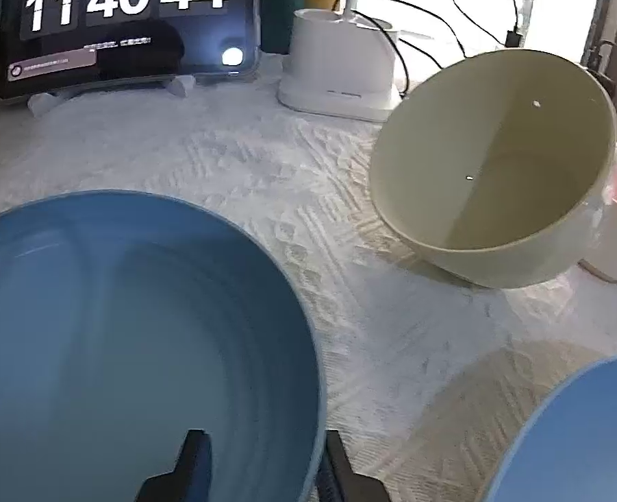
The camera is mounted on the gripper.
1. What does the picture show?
A gripper reaches over a blue dish on a white cloth, with a tilted cream bowl, part of another blue dish, and a screen showing the time nearby.
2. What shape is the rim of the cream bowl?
The rim of the cream bowl is round.
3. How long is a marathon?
A marathon is about 42.2 kilometres long.
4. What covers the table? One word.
Tablecloth
5. At what distance from the camera does point (52, 44) appear (inches)? A rough figure will do. Digits only.
12
